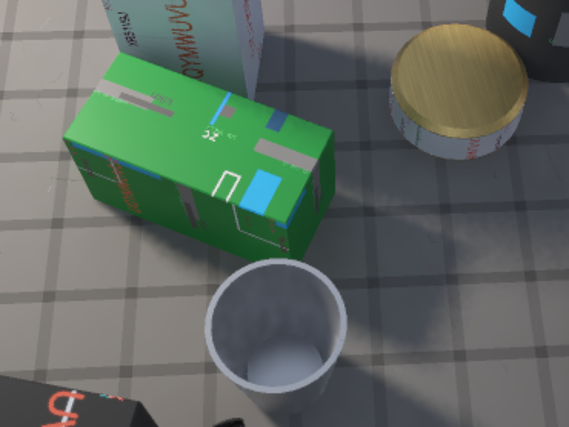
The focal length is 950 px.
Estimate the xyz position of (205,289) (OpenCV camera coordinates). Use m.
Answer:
(-0.045, 0.044, 0.557)

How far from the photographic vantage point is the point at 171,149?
1.687ft

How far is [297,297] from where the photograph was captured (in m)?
0.499

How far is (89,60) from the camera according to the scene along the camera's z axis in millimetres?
633

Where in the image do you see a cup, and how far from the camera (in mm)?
[277, 332], 535 mm

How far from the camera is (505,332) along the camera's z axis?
533mm

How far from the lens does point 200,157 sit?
1.677 ft

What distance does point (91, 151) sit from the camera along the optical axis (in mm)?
520

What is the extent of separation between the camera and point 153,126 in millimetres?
521

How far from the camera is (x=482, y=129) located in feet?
1.820
